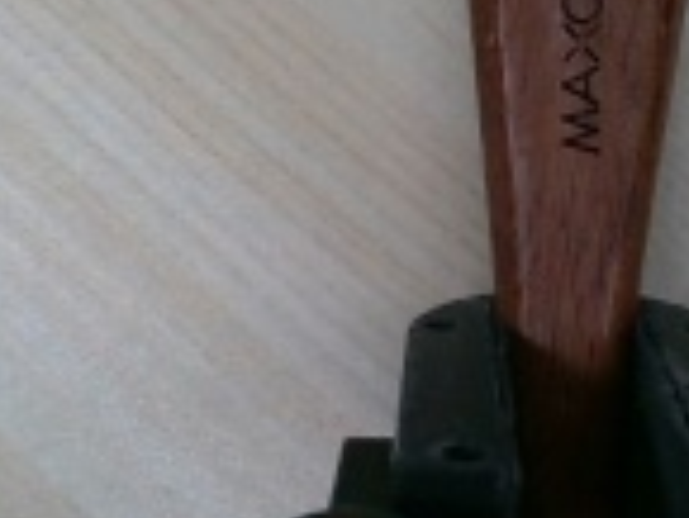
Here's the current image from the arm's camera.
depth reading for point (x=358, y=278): 4 inches.
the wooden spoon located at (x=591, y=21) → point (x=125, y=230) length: 2 inches.
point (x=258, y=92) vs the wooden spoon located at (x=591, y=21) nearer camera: The wooden spoon located at (x=591, y=21).
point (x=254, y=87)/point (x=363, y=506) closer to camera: Point (x=363, y=506).
